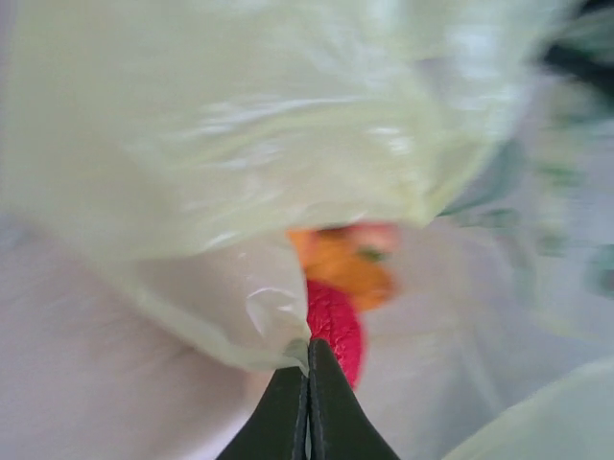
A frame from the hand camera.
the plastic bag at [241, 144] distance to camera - 26.4 cm
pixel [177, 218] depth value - 23.5 cm
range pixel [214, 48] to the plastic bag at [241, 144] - 7.5 cm
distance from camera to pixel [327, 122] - 29.2 cm
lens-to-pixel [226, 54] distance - 27.5 cm
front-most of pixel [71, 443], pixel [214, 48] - pixel [71, 443]
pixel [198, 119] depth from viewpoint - 25.5 cm
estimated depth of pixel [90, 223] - 21.2 cm
